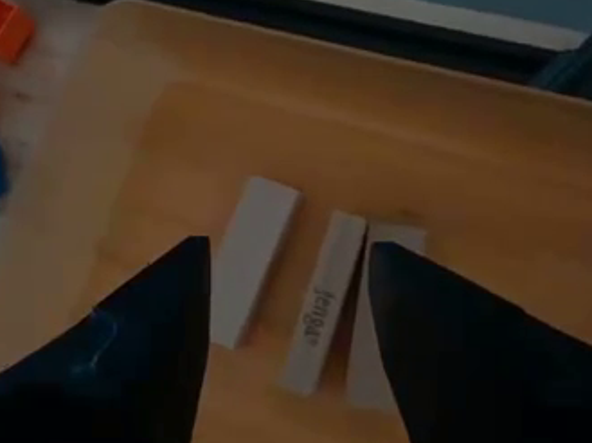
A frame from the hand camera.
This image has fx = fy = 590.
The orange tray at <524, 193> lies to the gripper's right.
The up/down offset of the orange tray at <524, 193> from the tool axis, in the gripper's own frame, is 48 millimetres down.
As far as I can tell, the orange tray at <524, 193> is 256 millimetres from the camera.
